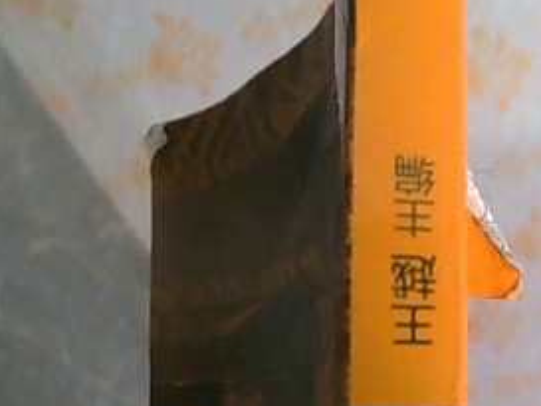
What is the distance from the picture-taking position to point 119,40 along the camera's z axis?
542 mm

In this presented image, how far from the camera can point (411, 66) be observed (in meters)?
0.064

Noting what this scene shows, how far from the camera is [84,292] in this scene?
0.538m

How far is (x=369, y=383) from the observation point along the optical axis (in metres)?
0.058

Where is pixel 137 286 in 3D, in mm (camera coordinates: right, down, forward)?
(-96, 62, 593)

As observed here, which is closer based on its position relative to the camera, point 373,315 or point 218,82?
point 373,315

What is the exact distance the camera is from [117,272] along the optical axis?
576 mm

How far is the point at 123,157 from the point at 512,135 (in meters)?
0.277

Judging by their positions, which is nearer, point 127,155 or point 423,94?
point 423,94

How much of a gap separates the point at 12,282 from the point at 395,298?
457 mm

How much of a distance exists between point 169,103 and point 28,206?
116mm

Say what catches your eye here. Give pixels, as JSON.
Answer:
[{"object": "dark brown cover", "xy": [248, 403]}]

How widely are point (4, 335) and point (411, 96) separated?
0.444m

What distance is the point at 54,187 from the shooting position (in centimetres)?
54.4

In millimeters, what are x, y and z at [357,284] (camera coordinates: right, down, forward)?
(7, 6, 60)

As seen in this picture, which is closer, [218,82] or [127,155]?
[218,82]

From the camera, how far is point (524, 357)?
0.626 meters

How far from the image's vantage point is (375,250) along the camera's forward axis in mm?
61
